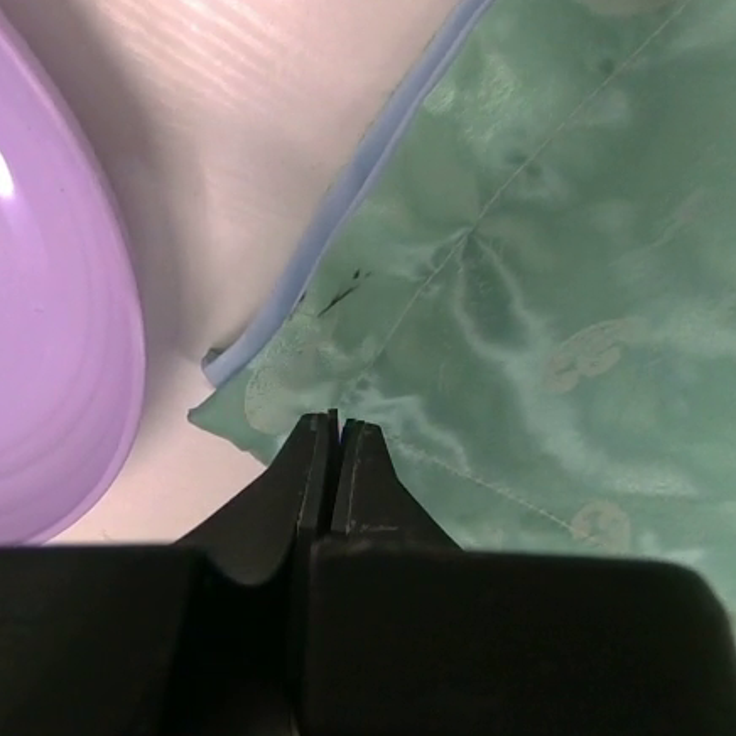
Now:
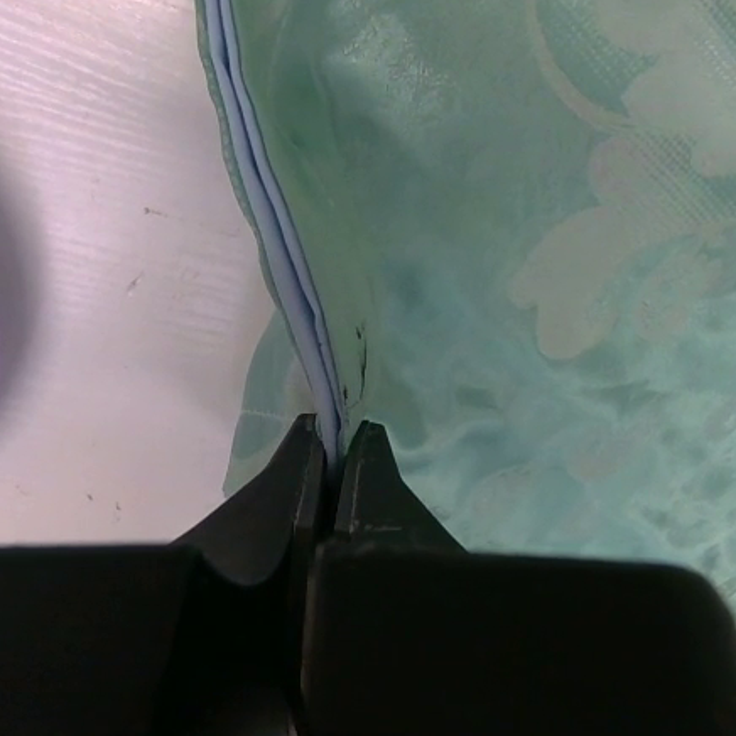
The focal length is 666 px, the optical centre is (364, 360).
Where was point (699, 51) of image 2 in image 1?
out of view
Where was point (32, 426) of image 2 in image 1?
[139, 481]
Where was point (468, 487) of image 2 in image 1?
hidden
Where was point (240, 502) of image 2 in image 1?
on the gripper
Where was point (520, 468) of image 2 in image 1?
hidden
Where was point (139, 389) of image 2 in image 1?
hidden
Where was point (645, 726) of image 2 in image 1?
on the gripper
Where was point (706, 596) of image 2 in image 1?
on the gripper
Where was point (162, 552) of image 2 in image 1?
on the gripper
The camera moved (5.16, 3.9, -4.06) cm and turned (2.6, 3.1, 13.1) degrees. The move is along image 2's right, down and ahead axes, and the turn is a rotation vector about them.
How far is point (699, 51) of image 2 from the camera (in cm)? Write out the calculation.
Match in image 1: out of view, so can't triangulate
Estimated depth ≈ 19.2 cm
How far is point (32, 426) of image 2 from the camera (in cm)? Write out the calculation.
Match in image 1: (139, 481)
Lens distortion: small
Without the rotation = (139, 481) rotated by (-2.6, -3.1, -13.1) degrees = (134, 569)
Shift in y = 569 - 426 = 143 px
Pixels from centre = 569 - 360 = 209 px
Depth = (focal length × move down - pixels from centre × move ahead) / shift = (666 × 3.9 - 209 × (-4.06)) / 143 = (2597.4 - (-848.54)) / 143 = 3445.94 / 143 = 24.1 cm
